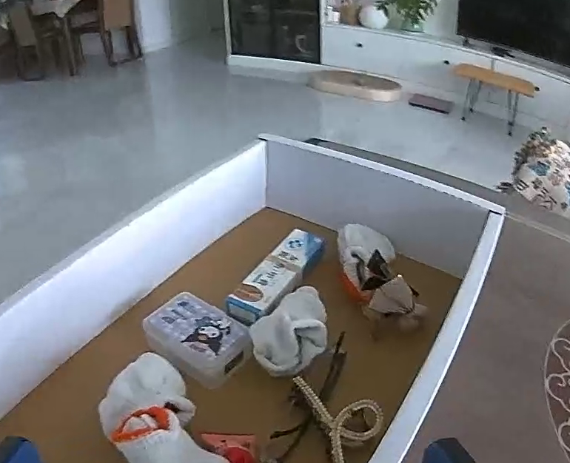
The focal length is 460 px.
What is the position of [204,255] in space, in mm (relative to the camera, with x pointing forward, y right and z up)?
(529, -94, -28)

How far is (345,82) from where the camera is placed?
2.837 m

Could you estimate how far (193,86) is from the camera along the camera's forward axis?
3080 mm

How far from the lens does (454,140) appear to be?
7.491 ft

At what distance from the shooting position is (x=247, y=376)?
0.382 m

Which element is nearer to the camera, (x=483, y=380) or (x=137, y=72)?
(x=483, y=380)

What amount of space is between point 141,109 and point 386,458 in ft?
9.216

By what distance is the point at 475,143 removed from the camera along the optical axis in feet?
7.614

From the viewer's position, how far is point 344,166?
531 millimetres

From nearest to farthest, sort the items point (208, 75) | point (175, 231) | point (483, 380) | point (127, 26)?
point (483, 380), point (175, 231), point (208, 75), point (127, 26)

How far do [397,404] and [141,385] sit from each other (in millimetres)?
214

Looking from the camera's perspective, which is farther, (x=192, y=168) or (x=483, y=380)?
(x=192, y=168)

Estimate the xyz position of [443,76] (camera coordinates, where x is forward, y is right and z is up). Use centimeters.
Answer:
(274.9, 104.6, 103.7)

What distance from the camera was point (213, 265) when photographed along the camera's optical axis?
51.4 centimetres

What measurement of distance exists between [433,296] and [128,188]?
1571 mm

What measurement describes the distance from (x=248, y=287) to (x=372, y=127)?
6.896ft

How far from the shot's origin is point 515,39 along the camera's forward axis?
98.63 inches
